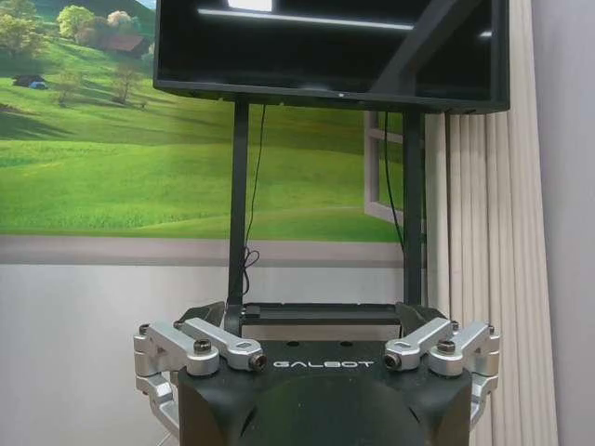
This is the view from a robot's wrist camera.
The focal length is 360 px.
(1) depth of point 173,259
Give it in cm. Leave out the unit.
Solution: 111.5
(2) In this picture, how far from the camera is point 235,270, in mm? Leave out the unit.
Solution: 1015
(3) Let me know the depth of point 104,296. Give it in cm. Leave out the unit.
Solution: 108.2
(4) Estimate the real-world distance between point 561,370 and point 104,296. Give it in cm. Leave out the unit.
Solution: 140.3
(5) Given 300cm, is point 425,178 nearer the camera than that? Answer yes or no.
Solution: Yes
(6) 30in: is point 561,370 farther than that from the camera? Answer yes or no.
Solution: Yes
